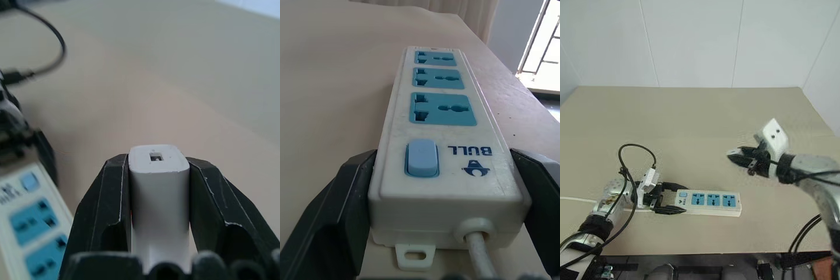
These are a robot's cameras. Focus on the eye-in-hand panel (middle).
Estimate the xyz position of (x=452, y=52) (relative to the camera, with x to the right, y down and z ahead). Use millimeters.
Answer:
(30, -80, 210)

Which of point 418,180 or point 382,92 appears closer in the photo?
point 418,180

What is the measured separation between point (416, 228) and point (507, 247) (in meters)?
0.04

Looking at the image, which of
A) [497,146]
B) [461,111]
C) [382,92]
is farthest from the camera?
[382,92]

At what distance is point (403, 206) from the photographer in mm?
79

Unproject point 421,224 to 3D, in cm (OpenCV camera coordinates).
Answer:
(0.1, 3.1, 8.5)

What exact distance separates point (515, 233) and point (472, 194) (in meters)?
0.03

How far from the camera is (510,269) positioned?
3.64 inches

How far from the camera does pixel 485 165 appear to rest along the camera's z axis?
0.294 feet

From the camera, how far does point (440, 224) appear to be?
84 mm

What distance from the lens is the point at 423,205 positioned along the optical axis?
7.8 centimetres

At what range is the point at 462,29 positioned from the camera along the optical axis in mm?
453

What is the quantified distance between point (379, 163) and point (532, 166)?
2.22 inches

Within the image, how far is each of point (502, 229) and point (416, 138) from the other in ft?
0.16

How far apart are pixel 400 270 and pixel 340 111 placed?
0.402ft

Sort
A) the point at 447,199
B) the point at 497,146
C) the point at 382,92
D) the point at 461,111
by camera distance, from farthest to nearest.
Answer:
1. the point at 382,92
2. the point at 461,111
3. the point at 497,146
4. the point at 447,199

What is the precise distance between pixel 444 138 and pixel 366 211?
45mm

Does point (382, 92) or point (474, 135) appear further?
point (382, 92)

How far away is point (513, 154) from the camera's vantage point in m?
0.10

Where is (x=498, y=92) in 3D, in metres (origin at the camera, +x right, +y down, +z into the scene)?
(0.082, -0.049, 0.237)

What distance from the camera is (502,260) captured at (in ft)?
0.31

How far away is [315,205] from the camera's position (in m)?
0.07
